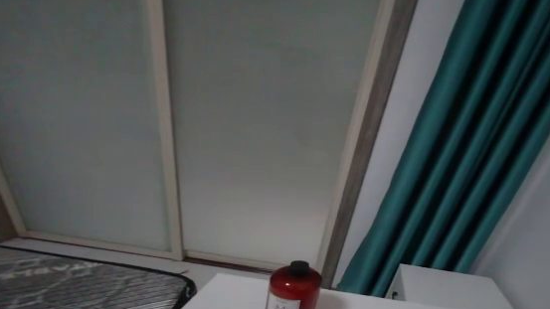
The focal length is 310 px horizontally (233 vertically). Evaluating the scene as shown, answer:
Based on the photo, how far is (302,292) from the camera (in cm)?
38.8

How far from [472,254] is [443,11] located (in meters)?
1.115

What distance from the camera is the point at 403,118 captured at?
3.630 ft

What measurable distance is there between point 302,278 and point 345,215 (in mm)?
968

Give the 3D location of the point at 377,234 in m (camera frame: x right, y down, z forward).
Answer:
(0.406, 0.416, 1.190)

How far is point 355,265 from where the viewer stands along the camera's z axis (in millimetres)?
1310

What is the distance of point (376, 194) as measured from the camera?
1187mm

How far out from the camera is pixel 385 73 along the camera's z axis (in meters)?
1.146

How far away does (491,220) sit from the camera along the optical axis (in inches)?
40.12

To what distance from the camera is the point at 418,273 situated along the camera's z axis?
3.391 feet

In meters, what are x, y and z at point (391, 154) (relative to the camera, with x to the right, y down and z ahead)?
(0.417, -0.013, 1.134)

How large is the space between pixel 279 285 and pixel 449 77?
0.932m

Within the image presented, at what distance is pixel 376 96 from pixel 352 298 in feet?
3.115

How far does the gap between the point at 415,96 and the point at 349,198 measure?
556 mm

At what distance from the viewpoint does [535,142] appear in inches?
36.75

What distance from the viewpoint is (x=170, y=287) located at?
801 millimetres

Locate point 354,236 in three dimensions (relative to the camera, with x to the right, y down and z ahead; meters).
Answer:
(0.335, 0.464, 1.306)
